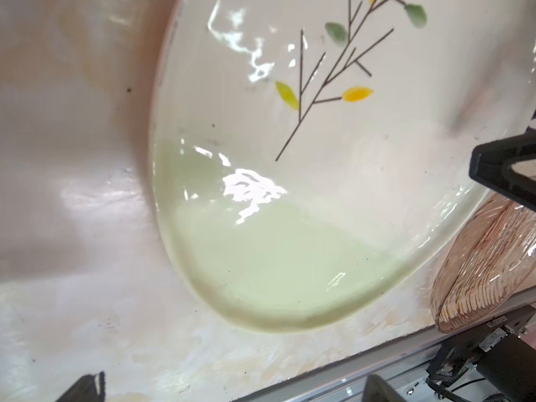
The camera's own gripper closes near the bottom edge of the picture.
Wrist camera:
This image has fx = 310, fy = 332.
Does the robot need to move its hand up or down, as its camera sees things, to point at the plate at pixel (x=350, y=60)?
Answer:
up
Whether the plate is to the gripper's right. (Y/N)
Answer:
Y
Determine the axial distance between the fingertips and the plate. Give it in m.
Answer:
0.071
